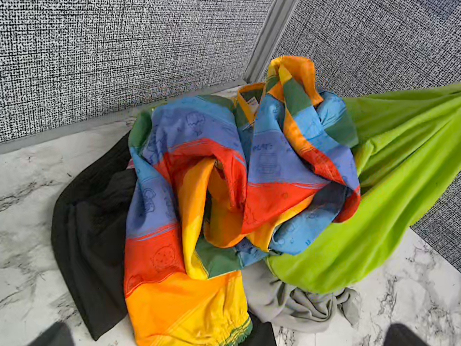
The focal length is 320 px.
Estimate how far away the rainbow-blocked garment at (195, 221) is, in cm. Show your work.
Physical span ≈ 27.8 cm
Edges: (126, 301), (315, 86)
Span in pixels = √((315 - 126)² + (301 - 86)²) = 286 px
Depth = focal length × physical span / span in pixels = 320 × 27.8 / 286 = 31.1 cm
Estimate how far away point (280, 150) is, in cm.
30.4
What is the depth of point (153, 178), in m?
0.355
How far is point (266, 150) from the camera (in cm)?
30.9
